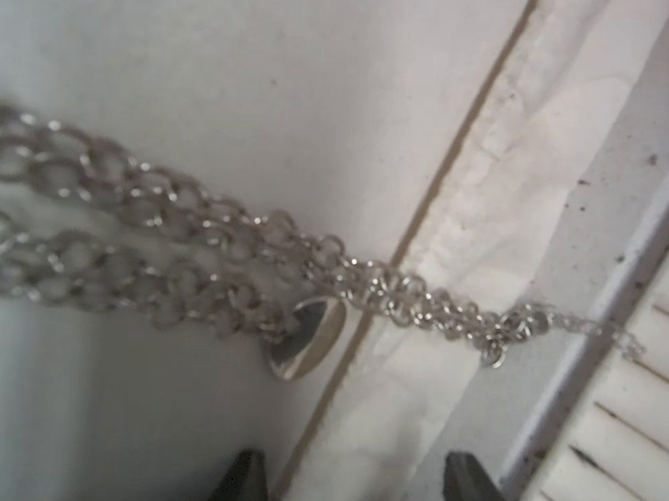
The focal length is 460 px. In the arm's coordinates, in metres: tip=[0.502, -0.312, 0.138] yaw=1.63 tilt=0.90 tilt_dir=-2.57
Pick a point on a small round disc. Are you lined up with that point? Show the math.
Small round disc: pixel (307, 337)
Where the gripper would land if it went straight down: (421, 420)
Offset right in the image ≈ -0.003 m
Offset up in the image ≈ 0.021 m
Image right, in the arm's axes = (cos(yaw), sin(yaw)) = (cos(1.63), sin(1.63)) = (-0.059, 0.998)
Image up, in the arm's axes = (-sin(yaw), cos(yaw)) = (-0.998, -0.059)
Move = offset right * image right + offset up * image up = -0.003 * (-0.059, 0.998) + 0.021 * (-0.998, -0.059) = (-0.021, -0.004) m
Target = tip + move = (0.502, -0.312) + (-0.021, -0.004) = (0.481, -0.316) m
Distance to move = sqrt((-0.021)^2 + (-0.004)^2) = 0.021 m
Lined up (within 0.02 m)? 0.021 >= 0.02, so no
